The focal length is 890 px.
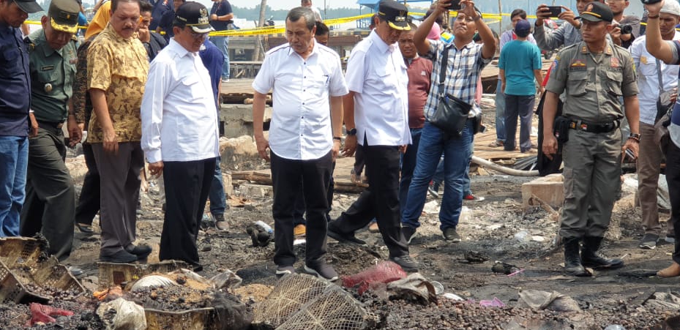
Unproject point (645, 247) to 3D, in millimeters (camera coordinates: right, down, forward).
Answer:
(2620, 711, 7818)

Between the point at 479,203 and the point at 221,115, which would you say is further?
the point at 221,115

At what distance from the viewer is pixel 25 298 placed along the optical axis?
5.29 meters

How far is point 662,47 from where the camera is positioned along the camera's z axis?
6643 mm

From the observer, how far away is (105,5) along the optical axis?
738 cm

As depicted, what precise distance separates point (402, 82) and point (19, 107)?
284 centimetres

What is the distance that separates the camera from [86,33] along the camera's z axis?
772cm

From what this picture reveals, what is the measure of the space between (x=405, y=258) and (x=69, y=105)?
2.85 metres

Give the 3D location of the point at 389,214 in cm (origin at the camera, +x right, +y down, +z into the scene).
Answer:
(37, 37, 681)

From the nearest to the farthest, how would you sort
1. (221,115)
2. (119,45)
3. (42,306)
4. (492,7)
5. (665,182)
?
(42,306)
(119,45)
(665,182)
(221,115)
(492,7)

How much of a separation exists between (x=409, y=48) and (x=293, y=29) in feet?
7.18

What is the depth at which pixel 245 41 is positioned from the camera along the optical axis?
115 ft

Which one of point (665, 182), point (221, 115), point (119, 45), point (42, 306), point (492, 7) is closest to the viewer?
point (42, 306)

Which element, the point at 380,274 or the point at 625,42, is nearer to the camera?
the point at 380,274

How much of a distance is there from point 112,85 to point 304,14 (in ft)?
5.13

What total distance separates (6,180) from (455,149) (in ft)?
12.4

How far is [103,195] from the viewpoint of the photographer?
667 cm

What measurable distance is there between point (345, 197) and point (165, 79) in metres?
4.07

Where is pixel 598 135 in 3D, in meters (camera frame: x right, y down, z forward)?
(1.92, -0.22, 6.74)

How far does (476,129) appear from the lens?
26.4ft

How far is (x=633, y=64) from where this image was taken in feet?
22.3

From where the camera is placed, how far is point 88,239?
302 inches

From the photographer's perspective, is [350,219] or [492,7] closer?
[350,219]
